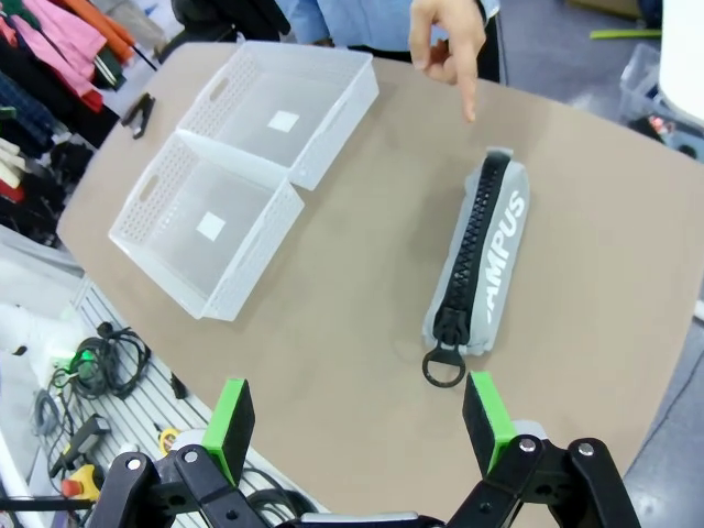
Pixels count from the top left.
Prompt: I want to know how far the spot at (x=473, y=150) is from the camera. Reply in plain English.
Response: Roughly 19.3 inches from the viewpoint.

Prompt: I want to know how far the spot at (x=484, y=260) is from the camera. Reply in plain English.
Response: Roughly 14.4 inches from the viewpoint.

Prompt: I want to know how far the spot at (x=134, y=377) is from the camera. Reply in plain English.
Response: Roughly 28.6 inches from the viewpoint.

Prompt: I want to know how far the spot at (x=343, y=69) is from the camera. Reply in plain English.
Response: Roughly 22.2 inches from the viewpoint.

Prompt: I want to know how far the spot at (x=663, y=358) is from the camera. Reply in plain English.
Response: Roughly 13.0 inches from the viewpoint.

